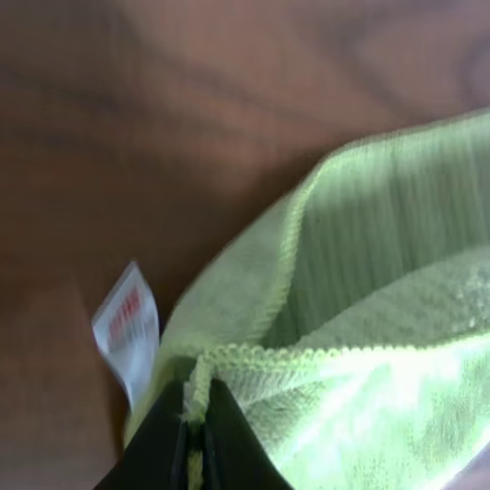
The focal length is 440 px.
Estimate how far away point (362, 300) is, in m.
0.171
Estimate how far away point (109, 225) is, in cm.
13.4
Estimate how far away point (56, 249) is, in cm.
12.6
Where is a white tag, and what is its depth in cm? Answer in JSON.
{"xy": [127, 317], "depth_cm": 13.6}
